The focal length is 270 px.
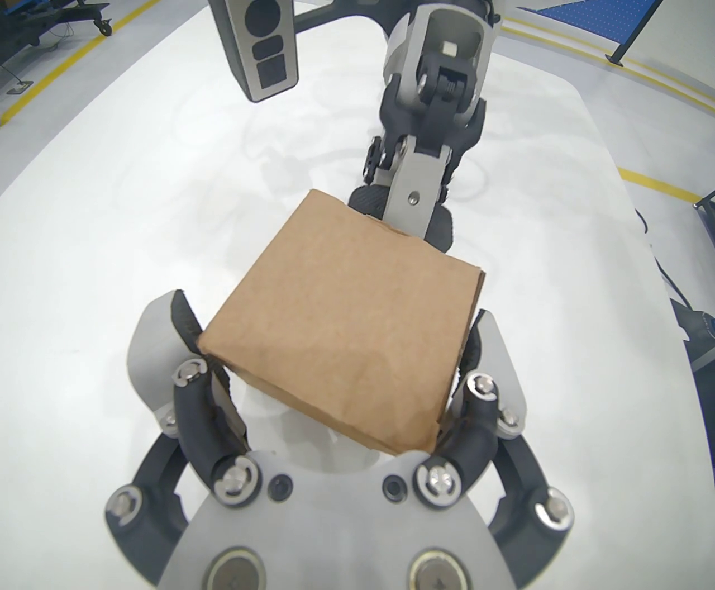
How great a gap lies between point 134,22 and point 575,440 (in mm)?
2920

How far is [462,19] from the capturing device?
0.370ft

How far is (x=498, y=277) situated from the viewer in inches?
8.36

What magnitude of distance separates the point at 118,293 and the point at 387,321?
17.8 cm

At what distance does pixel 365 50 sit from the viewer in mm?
346

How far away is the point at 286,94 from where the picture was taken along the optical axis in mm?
282

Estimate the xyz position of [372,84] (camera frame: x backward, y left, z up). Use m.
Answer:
(-0.310, -0.037, 0.258)

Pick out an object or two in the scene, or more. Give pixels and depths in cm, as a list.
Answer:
- carton (347, 334): 9.3 cm

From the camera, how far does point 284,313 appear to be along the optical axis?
0.092m

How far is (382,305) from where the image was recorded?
100 mm

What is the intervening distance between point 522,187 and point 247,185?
0.881 ft

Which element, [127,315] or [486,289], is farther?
[486,289]

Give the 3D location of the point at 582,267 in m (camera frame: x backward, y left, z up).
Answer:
(-0.229, -0.216, 0.029)

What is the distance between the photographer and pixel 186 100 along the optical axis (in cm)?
26.0

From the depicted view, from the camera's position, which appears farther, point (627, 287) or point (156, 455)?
point (627, 287)

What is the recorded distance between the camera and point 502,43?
6.086ft

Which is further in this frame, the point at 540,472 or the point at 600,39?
the point at 600,39

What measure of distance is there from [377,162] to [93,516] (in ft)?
0.796
